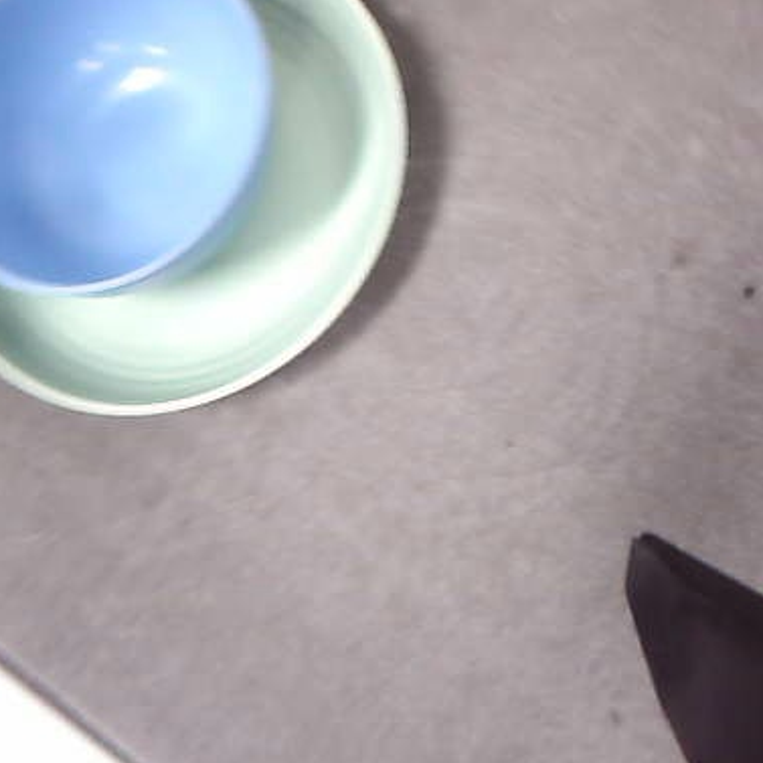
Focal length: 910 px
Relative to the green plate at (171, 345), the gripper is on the right.
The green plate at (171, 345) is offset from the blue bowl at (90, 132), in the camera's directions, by 3.7 centimetres to the right, 8.9 centimetres down and 2.3 centimetres back.
